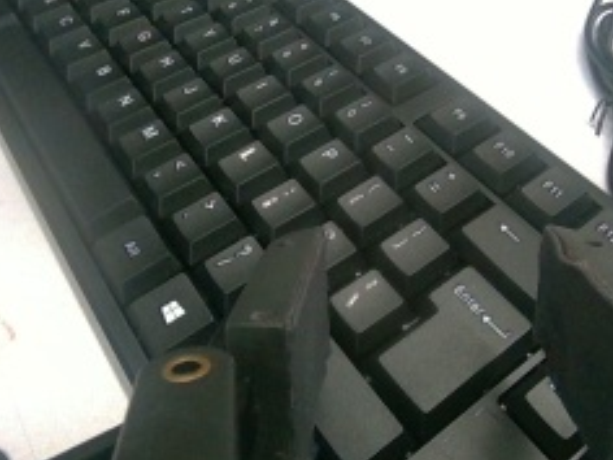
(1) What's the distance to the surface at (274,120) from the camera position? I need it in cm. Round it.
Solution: Close to 18cm.
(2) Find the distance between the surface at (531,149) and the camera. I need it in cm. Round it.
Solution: Close to 16cm.
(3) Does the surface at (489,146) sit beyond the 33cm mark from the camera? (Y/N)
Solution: N
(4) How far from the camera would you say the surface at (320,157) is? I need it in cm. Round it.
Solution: That's 16cm.
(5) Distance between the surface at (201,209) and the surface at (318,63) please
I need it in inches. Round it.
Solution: roughly 3in
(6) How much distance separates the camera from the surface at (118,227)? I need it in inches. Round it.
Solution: I'd estimate 6in.
